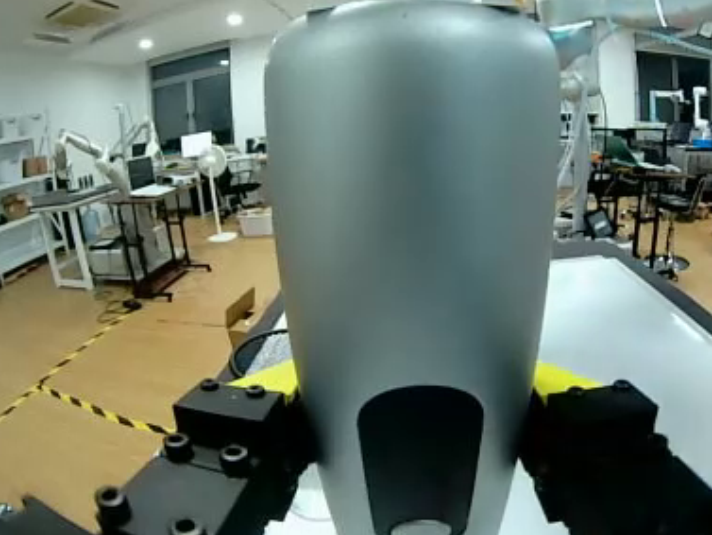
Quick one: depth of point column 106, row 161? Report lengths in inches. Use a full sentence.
From the viewpoint of this photo, point column 106, row 161 is 101.7 in away.
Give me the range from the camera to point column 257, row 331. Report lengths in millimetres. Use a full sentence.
In this image, the depth of point column 257, row 331 is roughly 571 mm.
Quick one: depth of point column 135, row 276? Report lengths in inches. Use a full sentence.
In camera coordinates, point column 135, row 276 has a depth of 105.3 in.
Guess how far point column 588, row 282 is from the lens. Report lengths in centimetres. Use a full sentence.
In this image, the depth of point column 588, row 282 is roughly 57.4 cm.
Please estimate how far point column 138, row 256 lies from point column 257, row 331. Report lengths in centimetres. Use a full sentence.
In the real scene, point column 138, row 256 and point column 257, row 331 are separated by 276.3 cm, point to point.
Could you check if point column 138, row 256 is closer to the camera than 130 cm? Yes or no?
no
